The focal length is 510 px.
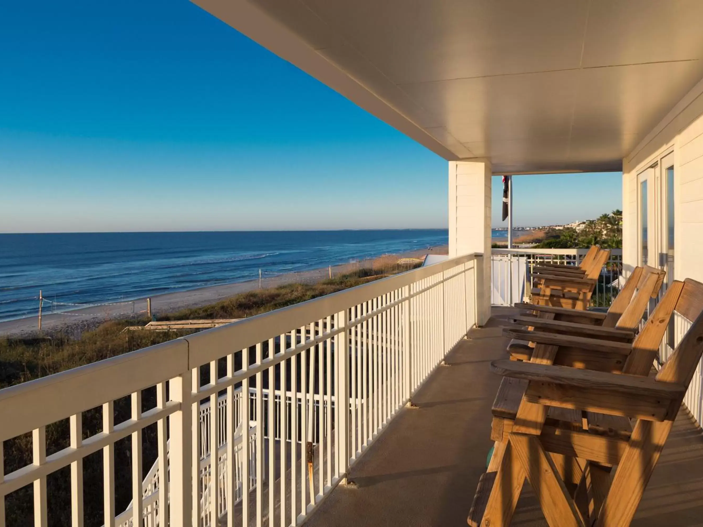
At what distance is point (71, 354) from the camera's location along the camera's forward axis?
666 inches

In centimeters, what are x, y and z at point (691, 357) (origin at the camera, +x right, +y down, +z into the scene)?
(97, 27, 144)

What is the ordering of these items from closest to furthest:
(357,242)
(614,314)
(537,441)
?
(537,441) < (614,314) < (357,242)

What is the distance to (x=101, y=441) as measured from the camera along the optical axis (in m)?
1.03

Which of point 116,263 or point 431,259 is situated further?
point 116,263

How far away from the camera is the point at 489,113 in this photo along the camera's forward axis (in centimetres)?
385

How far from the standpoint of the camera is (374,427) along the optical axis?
9.58ft

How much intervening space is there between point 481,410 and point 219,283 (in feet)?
101

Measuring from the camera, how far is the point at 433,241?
209 ft

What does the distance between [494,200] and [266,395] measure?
1160 inches

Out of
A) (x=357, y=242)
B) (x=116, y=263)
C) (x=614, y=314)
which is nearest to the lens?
(x=614, y=314)

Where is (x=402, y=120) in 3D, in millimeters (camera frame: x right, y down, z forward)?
(417, -1172, 4168)

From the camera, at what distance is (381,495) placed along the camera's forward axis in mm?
2354

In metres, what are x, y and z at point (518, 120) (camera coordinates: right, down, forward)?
(1.36, -1.16, 4.10)

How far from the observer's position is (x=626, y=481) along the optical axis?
5.08 ft

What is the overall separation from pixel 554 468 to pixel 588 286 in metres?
3.18

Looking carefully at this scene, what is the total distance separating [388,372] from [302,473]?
1122 mm

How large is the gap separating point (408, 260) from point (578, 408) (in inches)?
1268

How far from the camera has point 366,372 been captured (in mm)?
2796

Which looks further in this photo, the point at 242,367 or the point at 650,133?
the point at 650,133

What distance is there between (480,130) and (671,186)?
159 cm

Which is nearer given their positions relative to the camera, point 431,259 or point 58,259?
point 431,259

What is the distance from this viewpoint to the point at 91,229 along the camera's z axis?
50650 mm
